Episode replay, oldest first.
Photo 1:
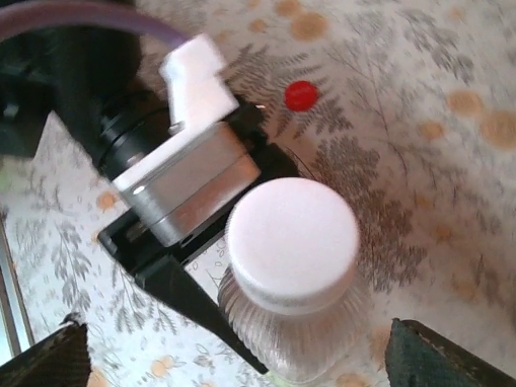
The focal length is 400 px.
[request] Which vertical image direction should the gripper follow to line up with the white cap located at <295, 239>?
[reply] Up
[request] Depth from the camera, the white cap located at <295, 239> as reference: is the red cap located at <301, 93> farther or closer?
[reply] Farther
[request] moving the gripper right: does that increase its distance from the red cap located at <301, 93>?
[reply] No
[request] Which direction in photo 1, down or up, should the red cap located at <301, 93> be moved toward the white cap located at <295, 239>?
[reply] Down
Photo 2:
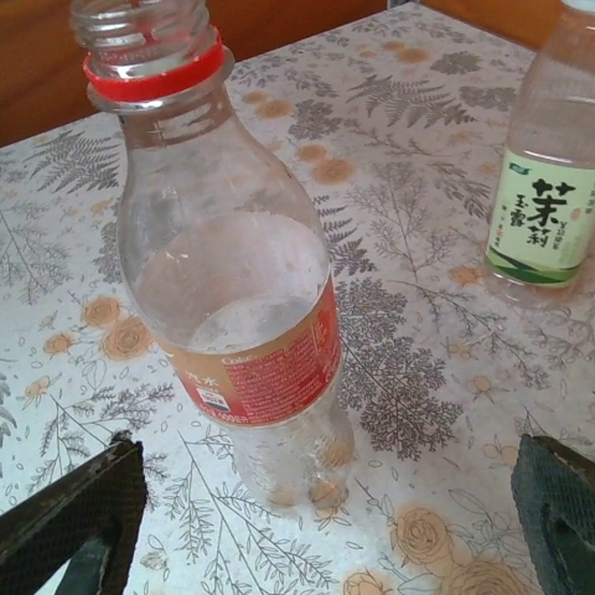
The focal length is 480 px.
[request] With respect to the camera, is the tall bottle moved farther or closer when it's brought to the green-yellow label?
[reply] Farther
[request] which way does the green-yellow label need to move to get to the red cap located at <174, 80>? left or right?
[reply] Left
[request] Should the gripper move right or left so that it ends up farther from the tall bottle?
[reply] Right
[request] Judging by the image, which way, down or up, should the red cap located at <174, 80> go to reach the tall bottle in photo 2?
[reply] Down
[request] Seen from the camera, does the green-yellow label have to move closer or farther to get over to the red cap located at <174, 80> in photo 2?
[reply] Closer
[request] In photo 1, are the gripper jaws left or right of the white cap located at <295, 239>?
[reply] Left
